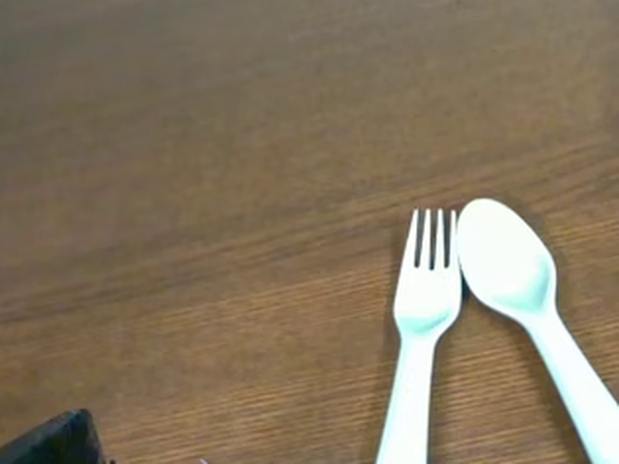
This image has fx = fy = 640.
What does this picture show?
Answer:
A pale plastic fork and spoon lie next to each other on a brown wooden surface, with a dark object poking in at the lower left corner.
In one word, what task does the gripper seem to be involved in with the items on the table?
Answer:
Tidying
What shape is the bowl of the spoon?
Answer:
The bowl of the spoon is oval.
The surface at [81, 433] — depth?
Answer:
around 0.097 meters
What is the distance between the camera and the fork @ [419, 360]?
Answer:
around 0.222 meters
ok so the surface at [89, 42] and the surface at [464, 42], which one is further away from the camera in this shot
Answer:
the surface at [89, 42]
Tell me which of the surface at [618, 244] and the surface at [335, 140] sits nearer to the lens.
Answer:
the surface at [618, 244]
